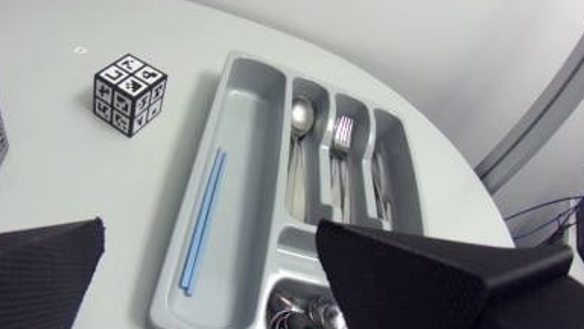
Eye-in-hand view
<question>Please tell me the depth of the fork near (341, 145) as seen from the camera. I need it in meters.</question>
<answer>Close to 0.493 meters.</answer>
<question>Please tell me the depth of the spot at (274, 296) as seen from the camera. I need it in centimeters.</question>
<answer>I'd say 29.9 centimeters.</answer>
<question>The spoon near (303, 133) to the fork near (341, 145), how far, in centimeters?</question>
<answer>Just about 6.1 centimeters.</answer>
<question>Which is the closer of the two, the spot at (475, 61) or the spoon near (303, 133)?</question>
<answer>The spoon near (303, 133) is the nearer one.</answer>
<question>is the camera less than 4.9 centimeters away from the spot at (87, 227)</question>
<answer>No</answer>
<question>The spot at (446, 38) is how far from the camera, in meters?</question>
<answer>0.687 meters or so.</answer>
